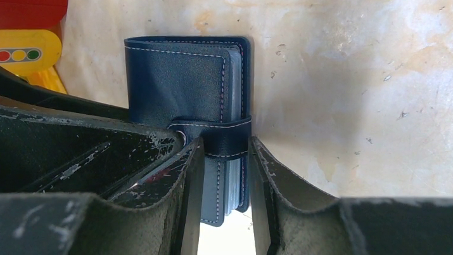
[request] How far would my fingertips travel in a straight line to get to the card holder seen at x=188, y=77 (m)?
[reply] ~0.040 m
